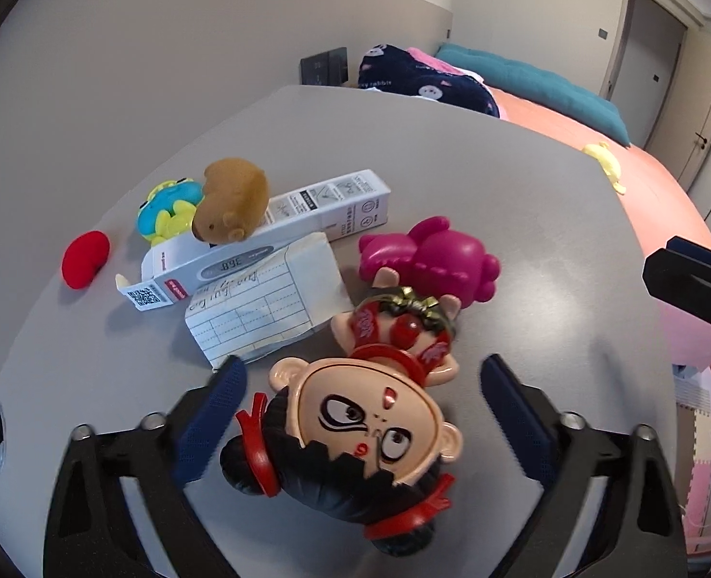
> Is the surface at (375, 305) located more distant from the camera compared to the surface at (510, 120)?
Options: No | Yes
No
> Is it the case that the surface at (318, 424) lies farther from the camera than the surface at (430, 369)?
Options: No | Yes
No
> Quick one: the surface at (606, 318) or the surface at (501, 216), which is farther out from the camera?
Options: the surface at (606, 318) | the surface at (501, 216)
the surface at (501, 216)
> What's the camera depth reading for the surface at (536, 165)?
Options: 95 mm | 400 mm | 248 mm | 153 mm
248 mm
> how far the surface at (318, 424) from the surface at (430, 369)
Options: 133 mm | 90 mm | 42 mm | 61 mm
42 mm
